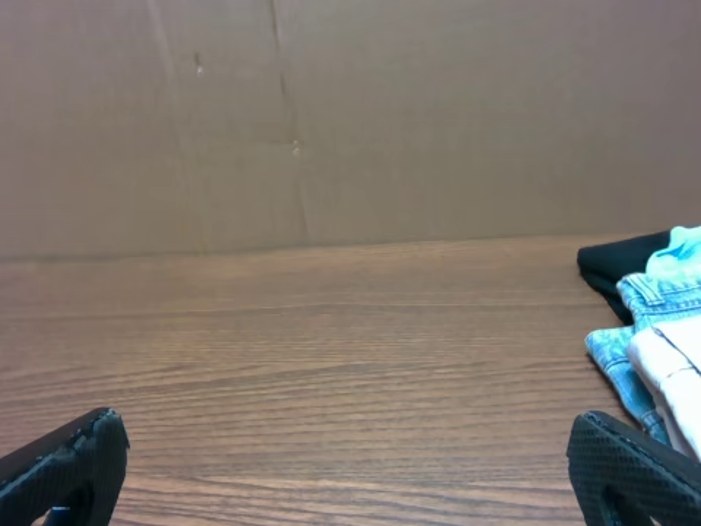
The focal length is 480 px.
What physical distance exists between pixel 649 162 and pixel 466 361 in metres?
0.372

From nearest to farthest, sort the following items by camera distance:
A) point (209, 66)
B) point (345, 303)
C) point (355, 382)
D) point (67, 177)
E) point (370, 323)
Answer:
point (355, 382), point (370, 323), point (345, 303), point (209, 66), point (67, 177)

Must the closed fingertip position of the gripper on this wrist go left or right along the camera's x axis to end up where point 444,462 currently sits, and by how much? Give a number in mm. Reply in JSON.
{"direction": "right", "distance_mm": 62}

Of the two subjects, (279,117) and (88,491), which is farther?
(279,117)

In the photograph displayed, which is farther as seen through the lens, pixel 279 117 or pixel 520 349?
pixel 279 117

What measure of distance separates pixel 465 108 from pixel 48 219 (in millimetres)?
593

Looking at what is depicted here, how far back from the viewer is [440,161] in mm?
586

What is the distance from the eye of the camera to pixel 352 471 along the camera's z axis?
30.8 cm

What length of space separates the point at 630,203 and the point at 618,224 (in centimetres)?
2.8

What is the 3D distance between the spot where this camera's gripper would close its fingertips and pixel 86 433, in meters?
0.047

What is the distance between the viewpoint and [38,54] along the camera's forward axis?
57.4 centimetres

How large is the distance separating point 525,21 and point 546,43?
0.035 m

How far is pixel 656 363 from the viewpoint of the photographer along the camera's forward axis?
315 mm

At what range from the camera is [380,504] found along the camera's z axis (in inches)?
11.20

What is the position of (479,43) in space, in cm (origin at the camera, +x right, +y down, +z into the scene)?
(14.4, -24.6, 52.7)

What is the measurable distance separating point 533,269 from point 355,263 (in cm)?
20.7

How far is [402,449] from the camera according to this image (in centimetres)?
32.1

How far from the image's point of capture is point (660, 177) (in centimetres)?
57.4

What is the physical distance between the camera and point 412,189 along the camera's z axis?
1.980 feet

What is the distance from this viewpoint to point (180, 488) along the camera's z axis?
0.308 meters

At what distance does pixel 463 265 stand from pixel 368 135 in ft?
0.639

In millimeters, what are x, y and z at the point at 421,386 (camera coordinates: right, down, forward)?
(56, 98, 376)

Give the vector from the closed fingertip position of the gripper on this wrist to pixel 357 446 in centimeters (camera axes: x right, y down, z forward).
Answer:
(0.6, 9.2, 23.2)

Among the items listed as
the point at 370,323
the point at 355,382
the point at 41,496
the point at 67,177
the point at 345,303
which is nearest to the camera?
the point at 41,496

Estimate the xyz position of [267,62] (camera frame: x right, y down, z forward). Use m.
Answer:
(-0.097, -0.237, 0.554)

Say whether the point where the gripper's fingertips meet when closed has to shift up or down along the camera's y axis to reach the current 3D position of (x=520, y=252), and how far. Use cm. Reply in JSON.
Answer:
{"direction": "up", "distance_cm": 4.8}
